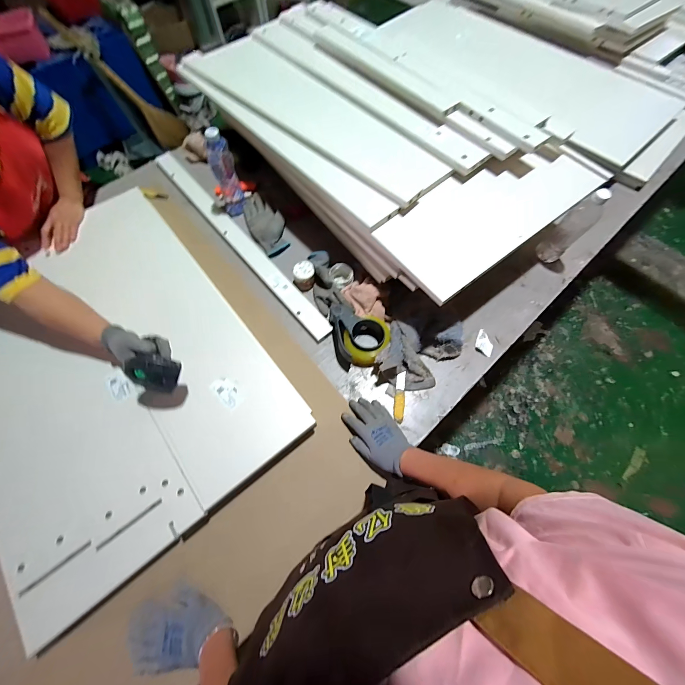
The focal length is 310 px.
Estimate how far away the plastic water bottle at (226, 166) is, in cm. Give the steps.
Endpoints: (209, 126), (239, 215)
Physical size ~ 25.1 cm
Size in pixels = sqrt((239 - 209)**2 + (215 - 126)**2) = 94 px
Depth = focal length * physical size / size in pixels = 310 * 25.1 / 94 = 82.8 cm
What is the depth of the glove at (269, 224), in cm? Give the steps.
Endpoints: (245, 198), (287, 248)
Physical size ~ 18.5 cm
Size in pixels = sqrt((287 - 245)**2 + (248 - 198)**2) = 65 px
Depth = focal length * physical size / size in pixels = 310 * 18.5 / 65 = 88.2 cm
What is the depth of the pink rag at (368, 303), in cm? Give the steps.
Endpoints: (364, 280), (385, 320)
Physical size ~ 11.2 cm
Size in pixels = sqrt((385 - 364)**2 + (320 - 280)**2) = 45 px
Depth = focal length * physical size / size in pixels = 310 * 11.2 / 45 = 77.2 cm
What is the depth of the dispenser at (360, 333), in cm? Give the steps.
Endpoints: (346, 304), (346, 371)
Physical size ~ 16.1 cm
Size in pixels = 371 - 304 = 67 px
Depth = focal length * physical size / size in pixels = 310 * 16.1 / 67 = 74.5 cm
